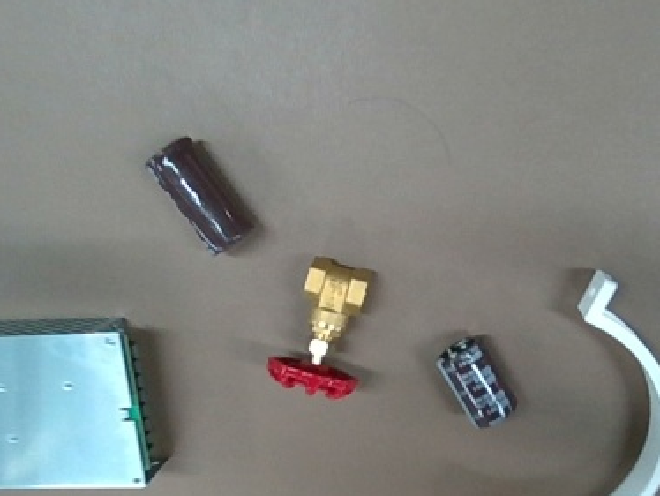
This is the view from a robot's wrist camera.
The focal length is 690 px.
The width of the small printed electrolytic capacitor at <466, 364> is 1 in.
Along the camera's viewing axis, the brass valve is 15 in out.
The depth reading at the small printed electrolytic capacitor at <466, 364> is 15 in.
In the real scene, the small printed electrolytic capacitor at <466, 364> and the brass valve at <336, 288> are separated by 3 in, point to point.
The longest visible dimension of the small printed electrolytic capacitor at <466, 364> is 2 in.
